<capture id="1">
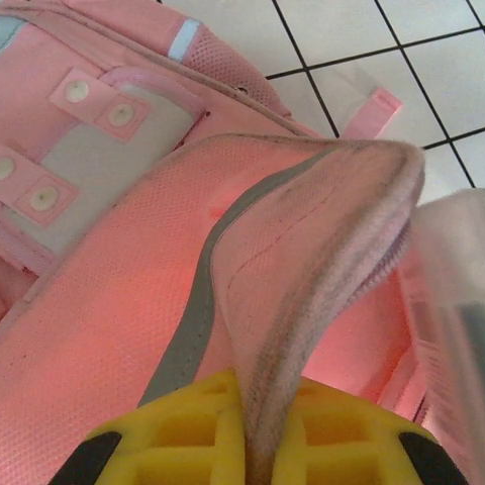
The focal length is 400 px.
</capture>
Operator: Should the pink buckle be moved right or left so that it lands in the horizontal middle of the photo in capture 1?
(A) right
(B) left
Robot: A
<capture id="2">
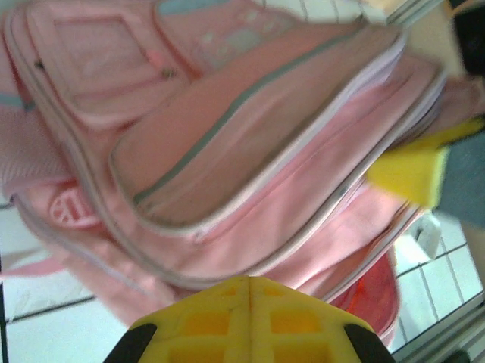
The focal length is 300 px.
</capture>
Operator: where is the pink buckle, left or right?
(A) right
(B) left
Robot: B
